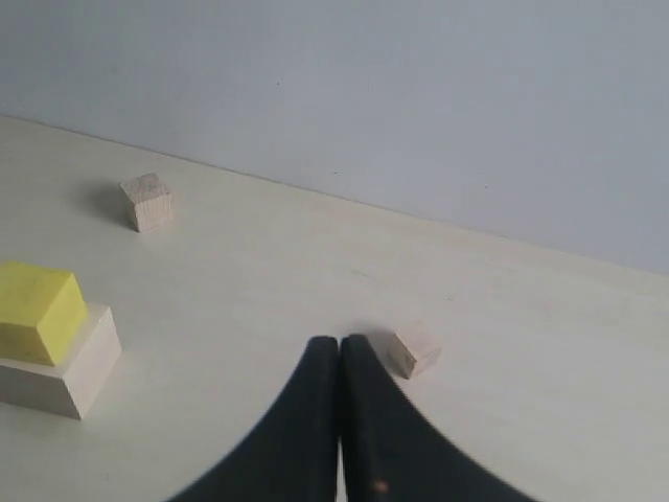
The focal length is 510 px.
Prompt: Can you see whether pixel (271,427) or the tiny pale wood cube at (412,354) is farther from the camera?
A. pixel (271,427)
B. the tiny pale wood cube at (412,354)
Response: B. the tiny pale wood cube at (412,354)

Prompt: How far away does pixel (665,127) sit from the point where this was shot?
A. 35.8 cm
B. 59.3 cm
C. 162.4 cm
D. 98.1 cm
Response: B. 59.3 cm

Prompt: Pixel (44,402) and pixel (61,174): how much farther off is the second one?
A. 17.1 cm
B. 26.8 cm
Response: B. 26.8 cm

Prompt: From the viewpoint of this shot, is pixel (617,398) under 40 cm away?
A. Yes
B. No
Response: B. No

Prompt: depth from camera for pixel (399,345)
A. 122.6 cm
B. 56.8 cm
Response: B. 56.8 cm

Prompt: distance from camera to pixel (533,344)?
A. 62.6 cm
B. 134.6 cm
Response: A. 62.6 cm

